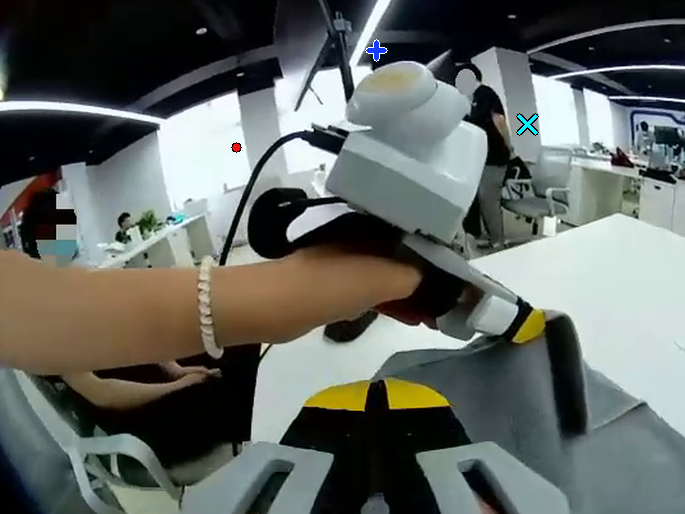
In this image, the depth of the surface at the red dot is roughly 13.8 ft.
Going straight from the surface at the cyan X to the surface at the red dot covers 16.3 ft.
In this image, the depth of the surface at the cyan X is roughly 10.7 ft.
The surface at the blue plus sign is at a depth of 11.7 ft.
